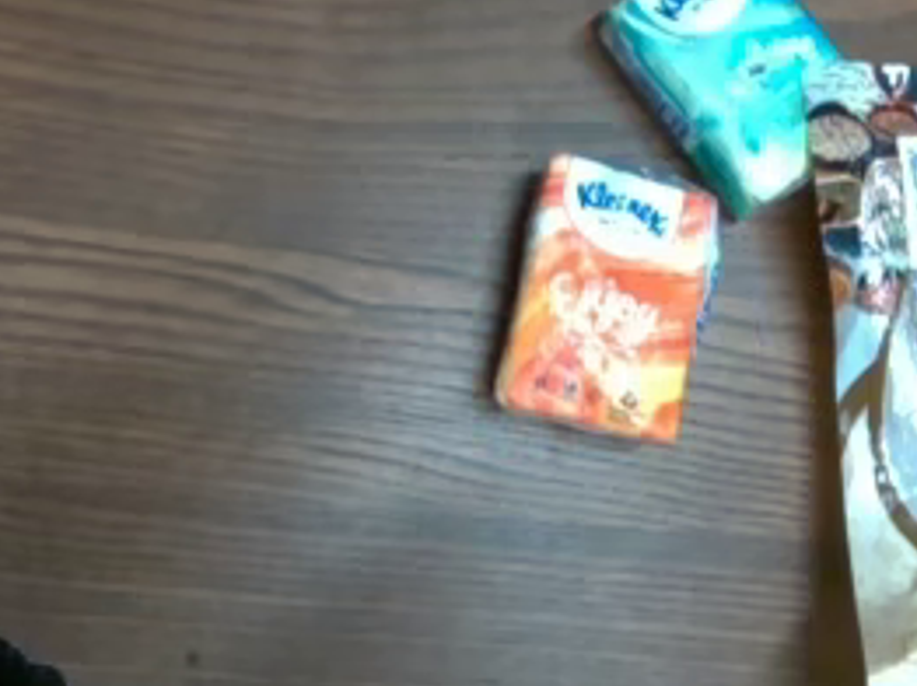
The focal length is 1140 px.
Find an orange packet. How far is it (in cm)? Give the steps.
Pixel: (621, 264)
Endpoints: (582, 424), (639, 175)
Apparent span = sqrt((639 - 582)**2 + (424 - 175)**2) = 255 px
True span ~ 7.2 cm
Distance from the camera = focal length * true span / apparent span = 1140 * 7.2 / 255 = 32.2 cm
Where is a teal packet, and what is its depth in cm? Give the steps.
Pixel: (719, 47)
Endpoints: (667, 124), (811, 18)
Apparent span = sqrt((811 - 667)**2 + (124 - 18)**2) = 179 px
True span ~ 5.5 cm
Distance from the camera = focal length * true span / apparent span = 1140 * 5.5 / 179 = 35.0 cm
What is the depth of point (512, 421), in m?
0.337
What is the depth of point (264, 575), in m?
0.317
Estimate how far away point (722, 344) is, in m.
0.355
